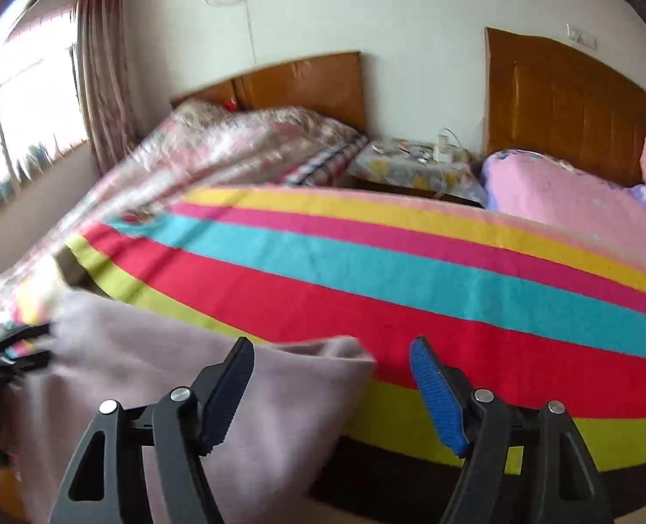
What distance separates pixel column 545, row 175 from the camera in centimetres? Its depth is about 63.6 cm.
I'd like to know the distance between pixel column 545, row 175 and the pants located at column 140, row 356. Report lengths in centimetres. Estimated: 106.0 cm.
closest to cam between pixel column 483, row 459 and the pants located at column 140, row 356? Pixel column 483, row 459, by the look of it.
